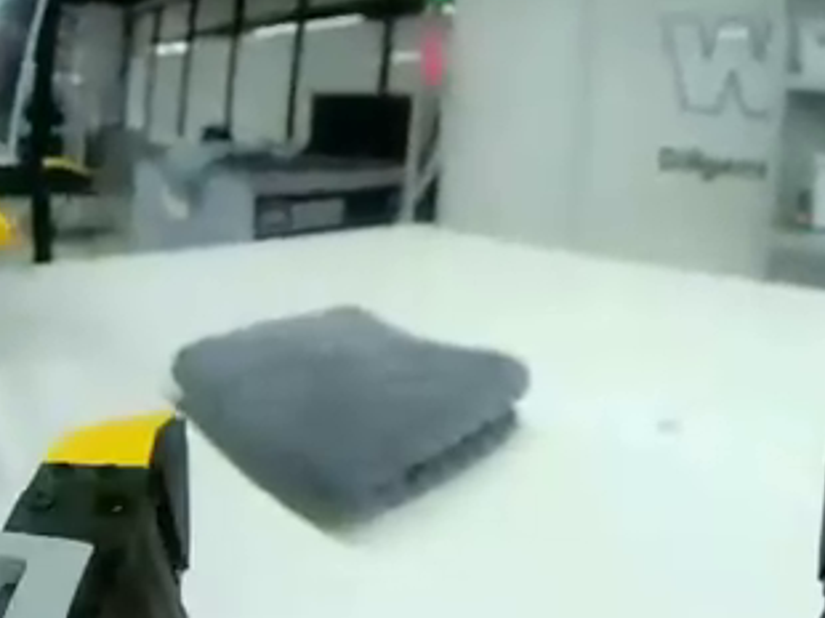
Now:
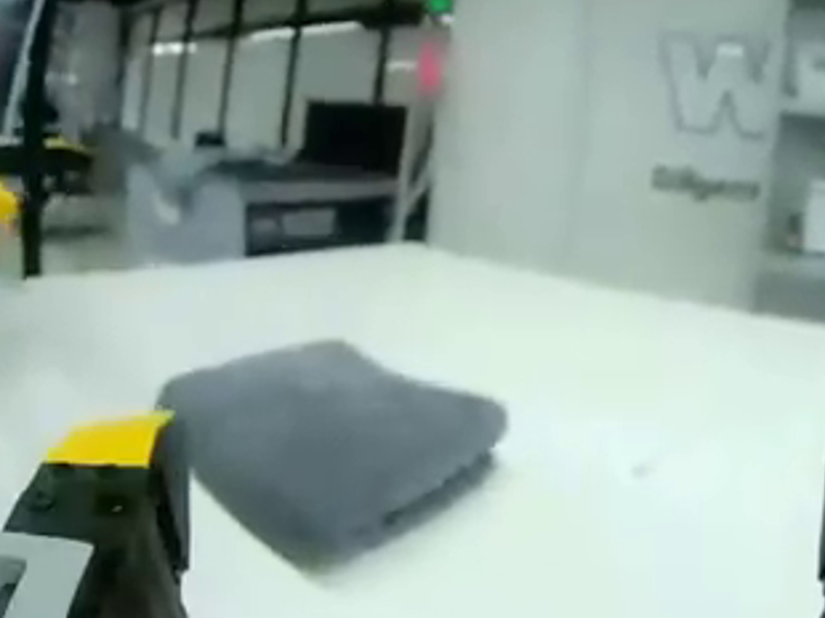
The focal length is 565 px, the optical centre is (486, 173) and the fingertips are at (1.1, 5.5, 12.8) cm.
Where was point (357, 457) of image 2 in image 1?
[377, 417]
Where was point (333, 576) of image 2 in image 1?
[356, 535]
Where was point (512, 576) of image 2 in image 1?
[534, 538]
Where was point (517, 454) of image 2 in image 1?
[538, 413]
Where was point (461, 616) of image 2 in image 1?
[484, 578]
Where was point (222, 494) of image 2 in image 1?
[239, 458]
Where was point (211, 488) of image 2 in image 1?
[228, 453]
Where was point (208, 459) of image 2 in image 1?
[224, 426]
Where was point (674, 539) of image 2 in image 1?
[692, 504]
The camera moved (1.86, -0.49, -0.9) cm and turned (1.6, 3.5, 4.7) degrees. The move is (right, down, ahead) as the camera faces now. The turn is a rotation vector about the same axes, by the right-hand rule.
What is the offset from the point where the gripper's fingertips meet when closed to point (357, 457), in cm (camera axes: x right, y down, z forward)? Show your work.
Match in image 1: (377, 417)
Lens distortion: too large to triangulate
Depth ≈ 28.7 cm
Right of the camera ≈ -7.3 cm
Down from the camera ≈ 16.2 cm
From the fingertips = (right, down, depth) - fingertips = (-7.3, 16.2, 28.7) - (1.1, 5.5, 12.8) = (-8.4, 10.7, 15.9) cm
Between the fingers? no
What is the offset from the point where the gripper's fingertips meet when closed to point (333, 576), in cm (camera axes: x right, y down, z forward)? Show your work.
Match in image 1: (356, 535)
Lens distortion: too large to triangulate
Depth ≈ 20.6 cm
Right of the camera ≈ -7.1 cm
Down from the camera ≈ 18.7 cm
From the fingertips = (right, down, depth) - fingertips = (-7.1, 18.7, 20.6) - (1.1, 5.5, 12.8) = (-8.2, 13.2, 7.8) cm
Between the fingers? no
